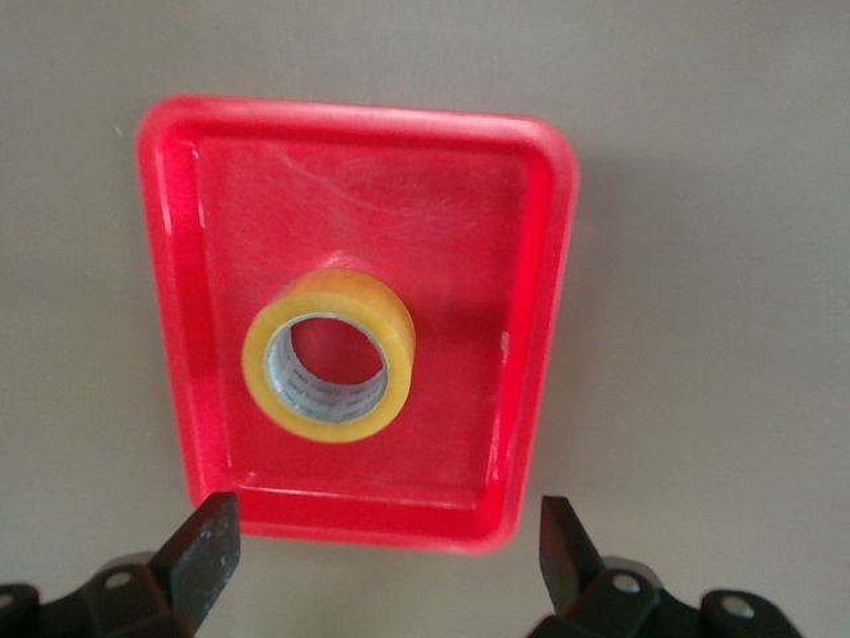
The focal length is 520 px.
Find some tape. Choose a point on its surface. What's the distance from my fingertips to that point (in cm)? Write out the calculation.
Where the fingertips would meet: pixel (394, 508), depth ≈ 16.4 cm
Tape: pixel (316, 408), depth ≈ 36.7 cm
Forward = object depth − fingertip depth = 36.7 − 16.4 = 20.3 cm
Right of the fingertips ≈ -6.9 cm
Down from the fingertips ≈ 0.3 cm
Straight-line distance = √(forward² + right² + down²) = √(20.3² + (-6.9)² + 0.3²) = 21.4 cm
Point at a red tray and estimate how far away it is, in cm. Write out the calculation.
Location: (446, 205)
Edge pixels: (162, 312), (550, 338)
Span in the image = √((550 − 162)² + (338 − 312)²) = 389 px
Real span ≈ 26.7 cm
Distance from the camera = focal length × real span / span in the image = 520 × 26.7 / 389 = 35.7 cm
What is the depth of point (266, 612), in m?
0.505
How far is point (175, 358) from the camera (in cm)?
36.6
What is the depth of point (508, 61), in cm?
30.8
